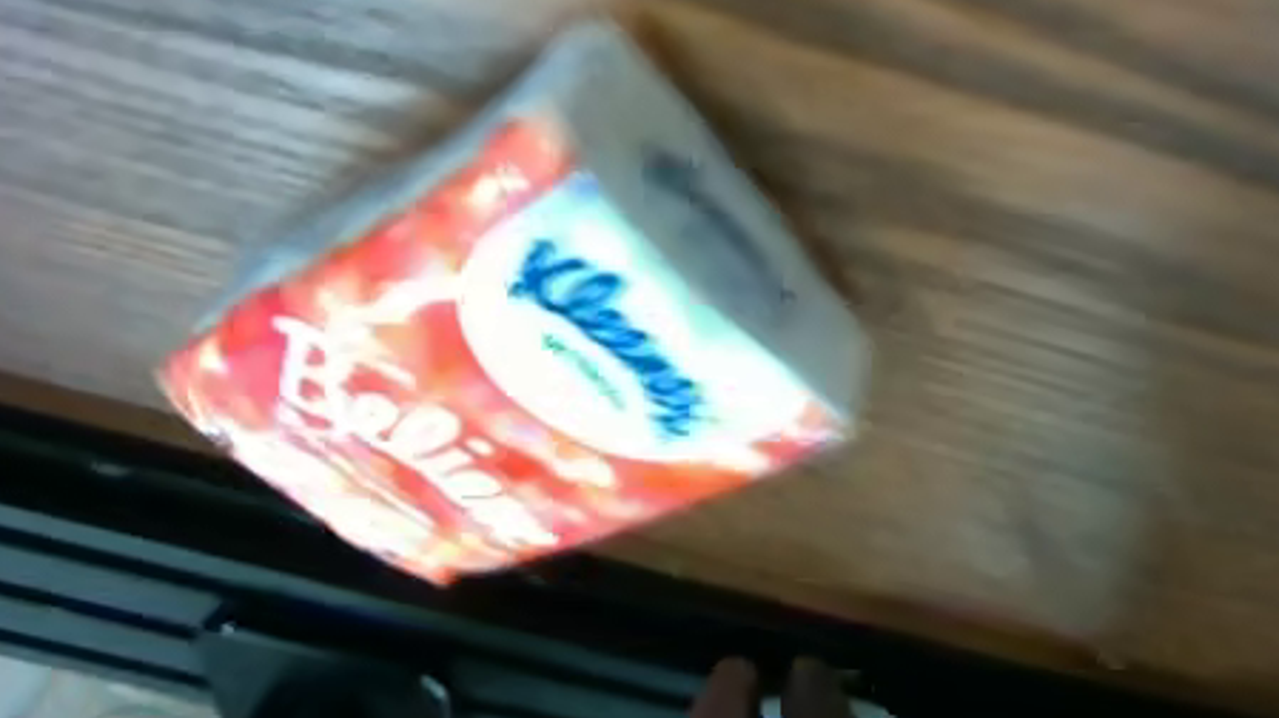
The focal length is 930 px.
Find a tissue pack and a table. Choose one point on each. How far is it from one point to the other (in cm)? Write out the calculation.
Tissue pack: at (522, 337), depth ≈ 9.3 cm
Table: at (1237, 277), depth ≈ 11.7 cm
Gap in the image plane ≈ 8.5 cm
Depth gap = 11.7 − 9.3 = 2.4 cm
Total distance = √(gap in the image plane² + depth gap²) = √(8.5² + 2.4²) = 8.8 cm
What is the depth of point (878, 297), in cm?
12.5
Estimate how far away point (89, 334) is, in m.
0.15
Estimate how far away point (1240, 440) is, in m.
0.14
